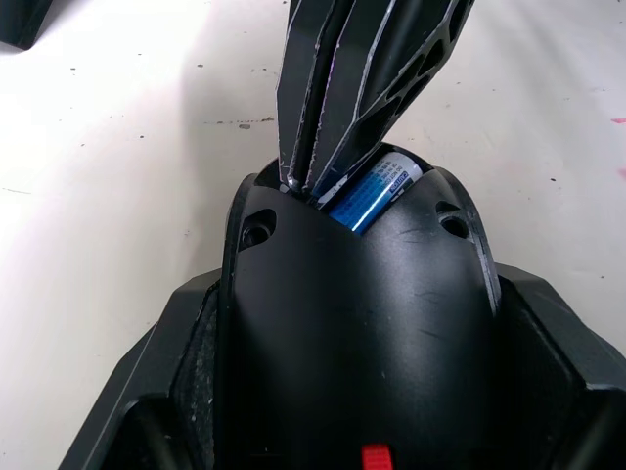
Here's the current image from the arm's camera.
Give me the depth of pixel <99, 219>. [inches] Around 4.9in.
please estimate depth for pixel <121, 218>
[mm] 124mm or so.
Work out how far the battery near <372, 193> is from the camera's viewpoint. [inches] It's 3.2in away.
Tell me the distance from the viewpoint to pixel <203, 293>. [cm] Estimated at 7.4cm.
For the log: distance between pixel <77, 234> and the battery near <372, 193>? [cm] About 9.7cm, straight-line.
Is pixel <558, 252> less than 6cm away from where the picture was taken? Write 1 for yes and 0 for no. 0
